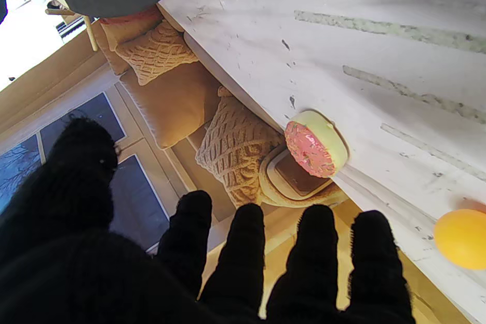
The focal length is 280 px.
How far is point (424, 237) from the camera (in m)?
0.287
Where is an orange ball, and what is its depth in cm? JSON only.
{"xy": [471, 239], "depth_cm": 18.0}
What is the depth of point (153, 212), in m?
0.562
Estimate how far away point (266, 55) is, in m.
0.337
